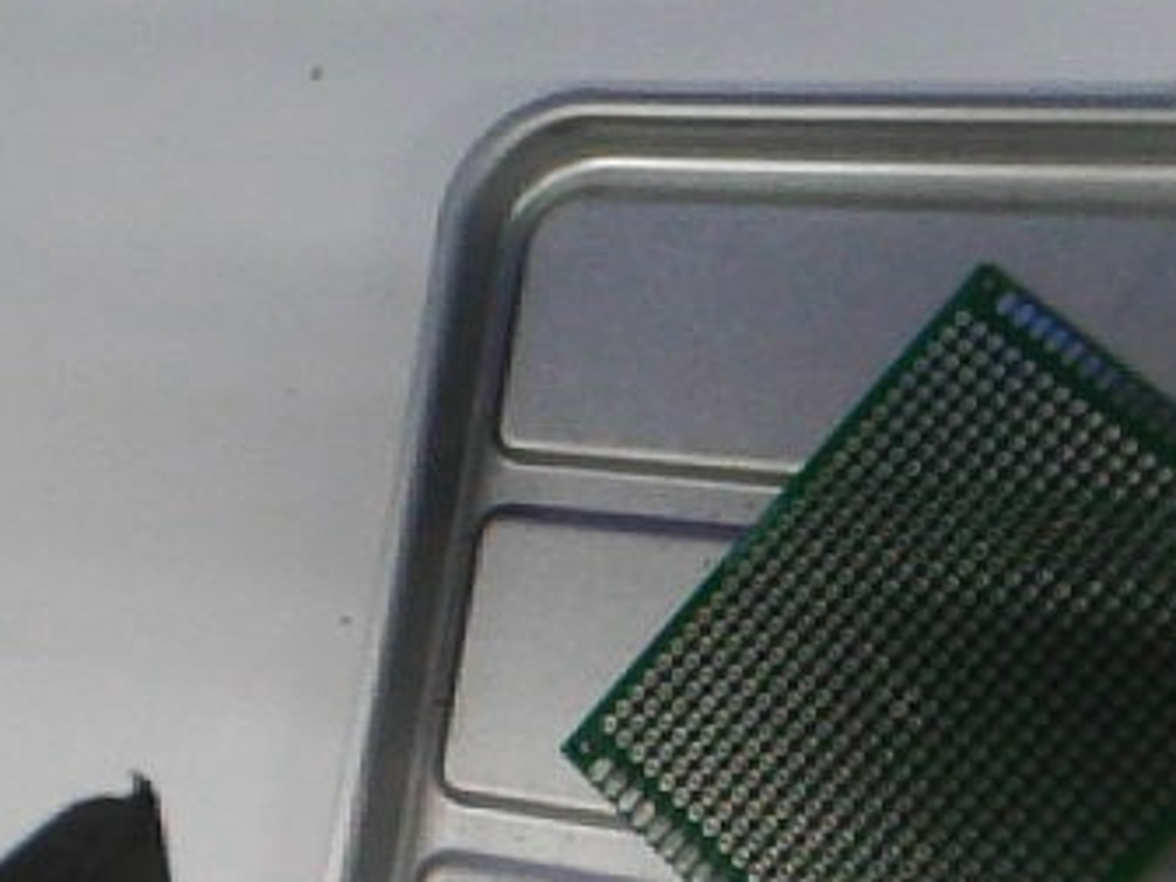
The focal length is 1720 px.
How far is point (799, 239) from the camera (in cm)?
22.3
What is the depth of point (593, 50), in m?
0.242
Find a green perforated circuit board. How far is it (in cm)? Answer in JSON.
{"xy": [950, 698], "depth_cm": 20.3}
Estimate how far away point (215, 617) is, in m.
0.239
